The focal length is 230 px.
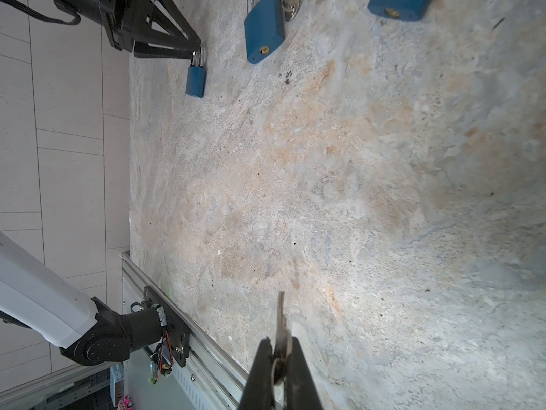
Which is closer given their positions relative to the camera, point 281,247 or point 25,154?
point 281,247

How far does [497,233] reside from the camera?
128mm

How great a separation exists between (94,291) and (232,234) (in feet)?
1.906

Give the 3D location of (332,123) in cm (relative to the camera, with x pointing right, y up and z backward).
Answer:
(5.1, 6.4, -20.0)

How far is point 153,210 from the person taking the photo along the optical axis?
0.489 meters

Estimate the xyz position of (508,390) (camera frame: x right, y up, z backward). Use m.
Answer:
(0.133, -0.098, -0.122)

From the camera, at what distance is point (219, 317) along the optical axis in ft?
1.060

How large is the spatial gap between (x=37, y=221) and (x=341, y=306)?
0.700m

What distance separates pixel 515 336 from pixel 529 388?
0.084ft

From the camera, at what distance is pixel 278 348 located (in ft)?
0.278

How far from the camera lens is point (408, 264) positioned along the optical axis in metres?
0.158

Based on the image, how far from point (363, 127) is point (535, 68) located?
8.8cm

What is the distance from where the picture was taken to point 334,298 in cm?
19.7

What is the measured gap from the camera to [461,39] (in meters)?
0.143

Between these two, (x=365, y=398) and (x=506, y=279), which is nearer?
(x=506, y=279)

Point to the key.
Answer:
(280, 314)

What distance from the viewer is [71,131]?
1.852 feet

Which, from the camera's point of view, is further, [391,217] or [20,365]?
[20,365]
